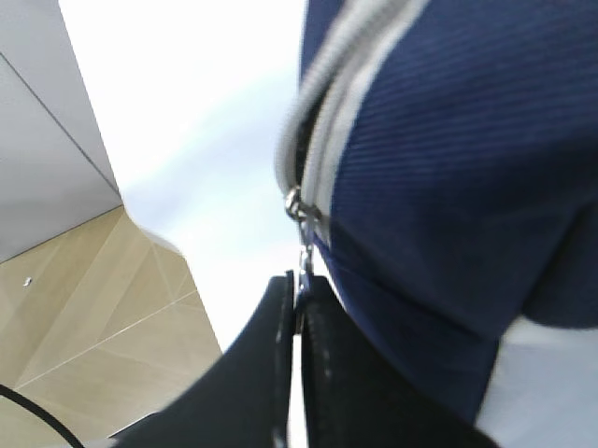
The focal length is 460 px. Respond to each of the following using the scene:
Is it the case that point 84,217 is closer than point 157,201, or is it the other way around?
point 157,201

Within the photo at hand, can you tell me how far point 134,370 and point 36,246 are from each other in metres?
0.551

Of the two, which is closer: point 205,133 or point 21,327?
point 205,133

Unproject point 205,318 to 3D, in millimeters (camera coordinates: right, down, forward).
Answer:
(-226, 263, 1084)

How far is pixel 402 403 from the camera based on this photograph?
6.6cm

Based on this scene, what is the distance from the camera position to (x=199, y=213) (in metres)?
0.303

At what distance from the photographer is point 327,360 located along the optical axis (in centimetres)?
7.8

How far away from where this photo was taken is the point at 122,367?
3.466 feet

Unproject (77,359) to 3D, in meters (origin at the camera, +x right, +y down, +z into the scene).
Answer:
(-0.527, 0.360, 1.091)

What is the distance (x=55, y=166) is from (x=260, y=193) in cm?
109.0

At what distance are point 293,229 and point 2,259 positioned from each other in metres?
1.349

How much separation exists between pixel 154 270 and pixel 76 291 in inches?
8.57

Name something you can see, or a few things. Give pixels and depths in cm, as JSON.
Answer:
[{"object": "wooden floor", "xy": [84, 317], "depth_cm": 115.7}]

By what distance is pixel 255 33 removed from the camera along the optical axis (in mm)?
425

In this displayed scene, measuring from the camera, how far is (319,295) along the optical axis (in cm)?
10.2

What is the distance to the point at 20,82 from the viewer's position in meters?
1.023

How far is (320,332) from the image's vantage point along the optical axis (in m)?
0.088

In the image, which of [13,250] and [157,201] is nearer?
[157,201]
